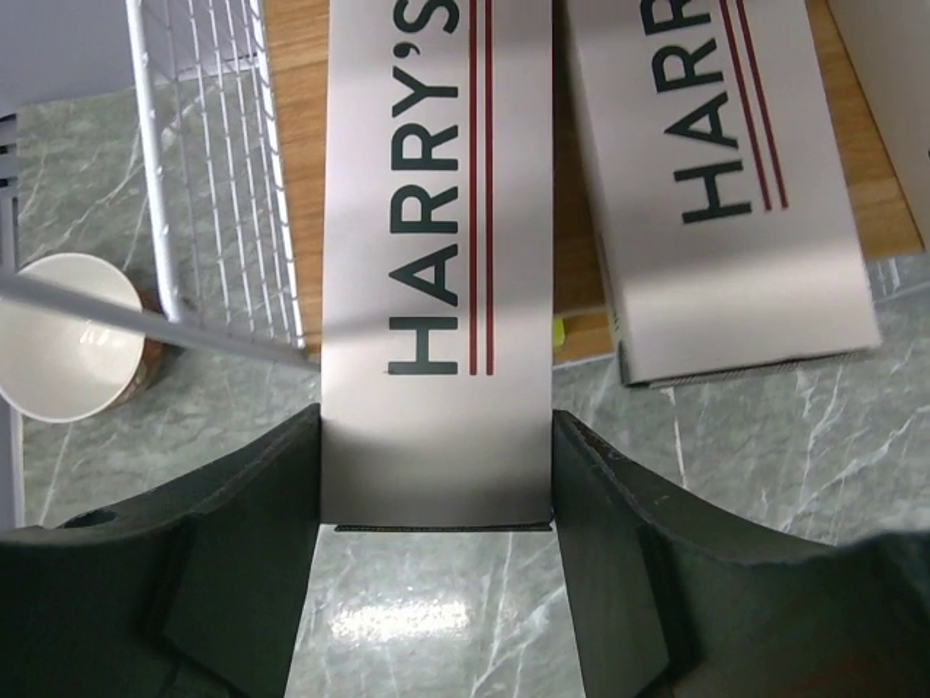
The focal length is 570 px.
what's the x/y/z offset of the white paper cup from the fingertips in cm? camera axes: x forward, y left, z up (26.9, 28.7, 0.7)
